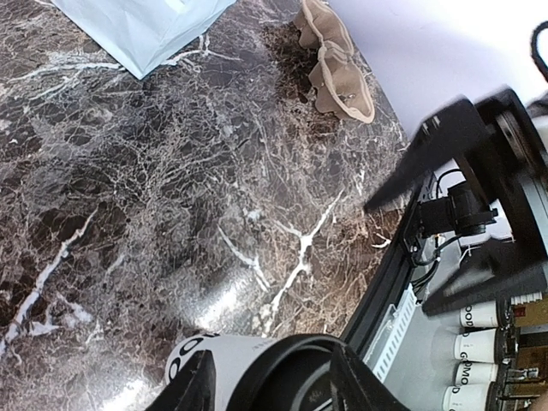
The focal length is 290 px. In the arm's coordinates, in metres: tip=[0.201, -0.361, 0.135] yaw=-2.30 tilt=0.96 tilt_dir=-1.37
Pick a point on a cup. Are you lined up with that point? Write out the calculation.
Cup: pixel (257, 368)
Where the gripper would land, going straight down: (157, 327)
Error right in the image ≈ 0.008 m
Error up in the image ≈ -0.008 m
Image right, in the arm's axes = (cos(yaw), sin(yaw)) = (cos(-2.30), sin(-2.30)) = (-0.666, -0.746)
Image up, in the arm's axes = (-sin(yaw), cos(yaw)) = (0.746, -0.666)
Move = error right · image right + error up · image up = 0.008 · (-0.666, -0.746) + (-0.008) · (0.746, -0.666) = (-0.011, -0.001) m
Goal = tip + move = (0.201, -0.361) + (-0.011, -0.001) = (0.190, -0.362) m
Distance to move = √((-0.011)² + (-0.001)²) = 0.011 m
Lined up (within 0.02 m)? 0.011 < 0.02, so yes
